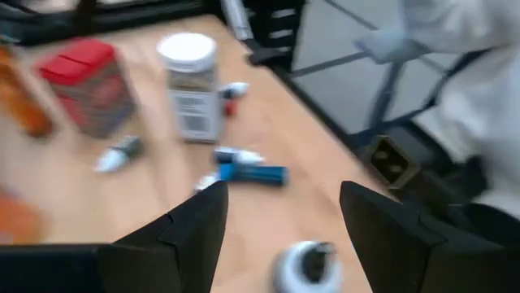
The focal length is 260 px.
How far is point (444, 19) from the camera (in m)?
0.473
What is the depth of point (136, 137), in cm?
27.3
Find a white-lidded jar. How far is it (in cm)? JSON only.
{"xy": [189, 88], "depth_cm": 23.1}
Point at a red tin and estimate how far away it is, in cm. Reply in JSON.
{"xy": [89, 85], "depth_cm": 24.7}
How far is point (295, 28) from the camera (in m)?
0.602
